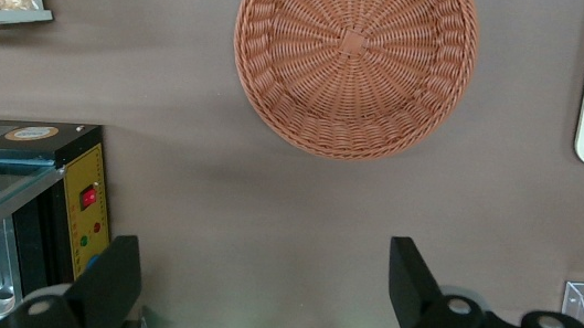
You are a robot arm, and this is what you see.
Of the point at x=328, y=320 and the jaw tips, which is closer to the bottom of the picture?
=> the point at x=328, y=320
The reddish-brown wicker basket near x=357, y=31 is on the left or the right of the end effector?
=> right
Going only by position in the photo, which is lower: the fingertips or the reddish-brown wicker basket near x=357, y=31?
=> the fingertips
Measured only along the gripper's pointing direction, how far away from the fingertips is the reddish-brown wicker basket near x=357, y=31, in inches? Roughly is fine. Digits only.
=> 16
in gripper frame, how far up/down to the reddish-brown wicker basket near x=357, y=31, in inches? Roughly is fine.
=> up: 3
